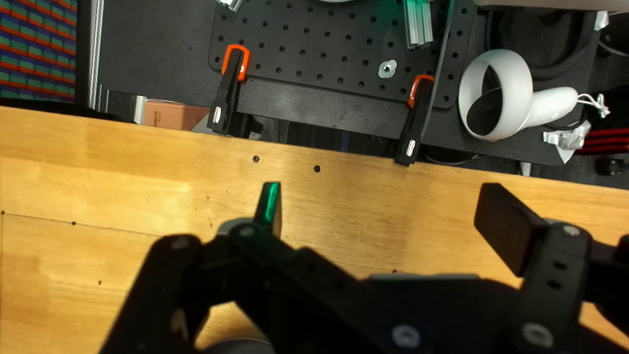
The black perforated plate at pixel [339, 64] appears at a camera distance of 0.45 m.
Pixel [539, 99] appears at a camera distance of 0.40 m.
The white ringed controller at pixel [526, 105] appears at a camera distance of 0.36 m.
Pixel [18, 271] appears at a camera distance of 0.52 m.
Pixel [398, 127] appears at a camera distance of 0.46 m.
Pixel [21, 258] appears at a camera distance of 0.52 m.
